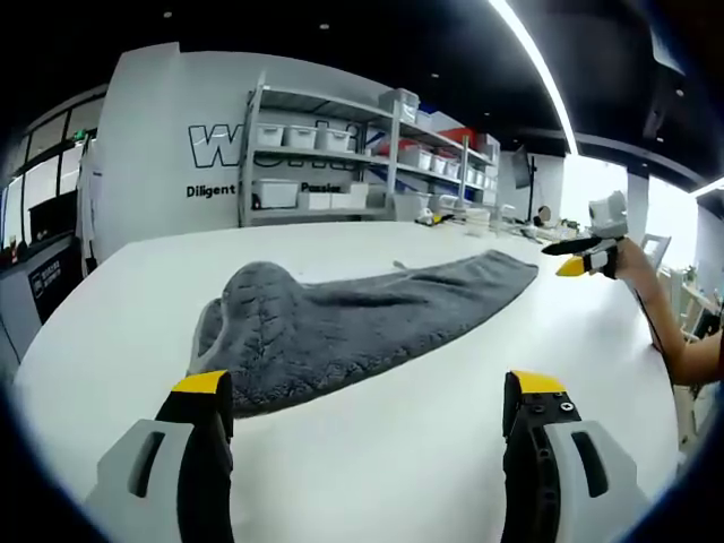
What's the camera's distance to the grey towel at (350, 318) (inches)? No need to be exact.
10 in.

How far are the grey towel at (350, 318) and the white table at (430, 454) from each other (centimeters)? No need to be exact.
16 cm.

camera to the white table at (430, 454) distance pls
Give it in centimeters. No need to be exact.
11 cm.

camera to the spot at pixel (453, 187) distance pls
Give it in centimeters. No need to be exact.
411 cm.

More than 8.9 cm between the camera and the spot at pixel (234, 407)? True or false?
True.

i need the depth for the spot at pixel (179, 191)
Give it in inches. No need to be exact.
68 in.

